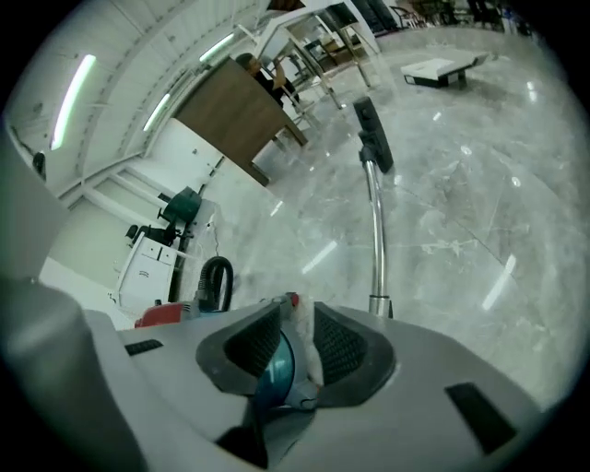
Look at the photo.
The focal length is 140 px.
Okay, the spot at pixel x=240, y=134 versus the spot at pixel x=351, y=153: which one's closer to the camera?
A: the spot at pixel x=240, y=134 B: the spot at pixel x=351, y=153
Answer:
B
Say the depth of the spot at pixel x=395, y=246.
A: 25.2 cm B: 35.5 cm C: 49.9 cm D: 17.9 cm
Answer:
B
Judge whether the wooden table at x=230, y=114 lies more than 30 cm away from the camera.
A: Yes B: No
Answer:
A
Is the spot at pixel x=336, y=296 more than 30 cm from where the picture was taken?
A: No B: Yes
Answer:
B
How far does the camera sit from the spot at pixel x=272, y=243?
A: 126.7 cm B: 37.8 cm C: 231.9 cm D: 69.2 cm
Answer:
D
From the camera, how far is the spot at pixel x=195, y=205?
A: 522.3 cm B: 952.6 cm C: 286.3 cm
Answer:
C
